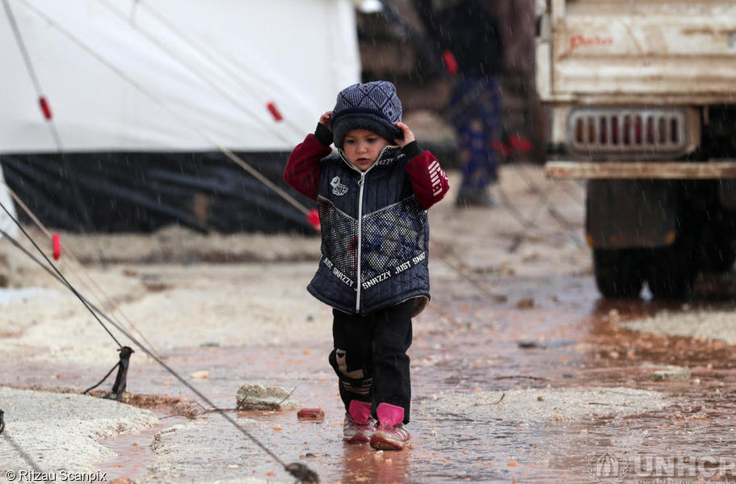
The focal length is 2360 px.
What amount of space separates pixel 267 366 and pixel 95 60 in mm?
8564

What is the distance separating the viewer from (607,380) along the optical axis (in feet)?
35.4

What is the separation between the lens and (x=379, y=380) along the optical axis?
8.34 metres

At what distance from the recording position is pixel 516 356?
12538mm

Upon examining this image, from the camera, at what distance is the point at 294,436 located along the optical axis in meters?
8.54

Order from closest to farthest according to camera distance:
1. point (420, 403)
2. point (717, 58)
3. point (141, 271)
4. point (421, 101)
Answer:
1. point (420, 403)
2. point (717, 58)
3. point (141, 271)
4. point (421, 101)

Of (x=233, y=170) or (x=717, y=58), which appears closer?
(x=717, y=58)

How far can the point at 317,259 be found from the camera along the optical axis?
21421 mm

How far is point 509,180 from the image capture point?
3735 cm

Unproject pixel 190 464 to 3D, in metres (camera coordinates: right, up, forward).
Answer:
(-0.57, -0.71, 7.59)

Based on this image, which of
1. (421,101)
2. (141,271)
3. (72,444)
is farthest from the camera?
(421,101)

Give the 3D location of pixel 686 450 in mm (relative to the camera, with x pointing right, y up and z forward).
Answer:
(1072, -702, 7941)

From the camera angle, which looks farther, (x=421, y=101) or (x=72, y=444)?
(x=421, y=101)

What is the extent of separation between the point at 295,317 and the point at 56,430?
707 centimetres

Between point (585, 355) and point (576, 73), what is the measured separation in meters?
2.82

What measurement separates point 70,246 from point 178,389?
1020 cm

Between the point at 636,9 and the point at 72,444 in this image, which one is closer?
the point at 72,444

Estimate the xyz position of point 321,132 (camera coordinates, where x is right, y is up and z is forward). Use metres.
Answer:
(-0.17, 0.40, 8.70)

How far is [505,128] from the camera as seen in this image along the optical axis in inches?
1545

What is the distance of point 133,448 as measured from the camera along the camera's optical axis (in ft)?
26.7

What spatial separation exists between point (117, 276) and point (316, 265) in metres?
3.73

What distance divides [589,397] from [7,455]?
3053 mm

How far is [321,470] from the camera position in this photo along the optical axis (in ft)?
24.6
